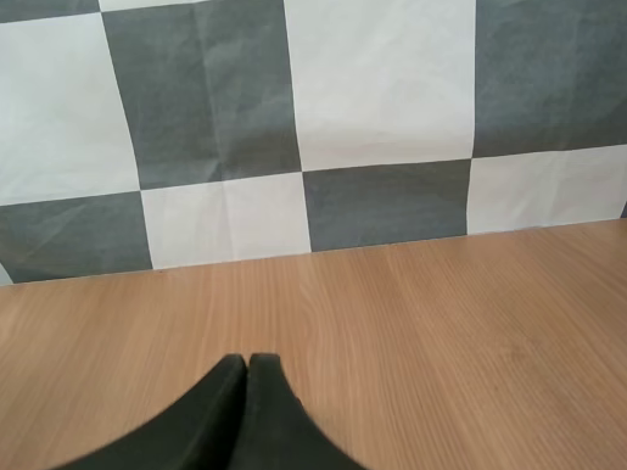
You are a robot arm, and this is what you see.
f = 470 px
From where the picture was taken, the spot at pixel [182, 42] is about 0.407m away.
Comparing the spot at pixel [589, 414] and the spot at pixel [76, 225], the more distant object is the spot at pixel [76, 225].
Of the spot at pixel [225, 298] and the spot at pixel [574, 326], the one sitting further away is the spot at pixel [225, 298].
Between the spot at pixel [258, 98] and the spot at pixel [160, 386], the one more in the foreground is the spot at pixel [160, 386].
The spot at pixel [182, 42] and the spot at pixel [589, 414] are 0.409m apart.
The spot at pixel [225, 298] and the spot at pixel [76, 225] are 0.171m apart.
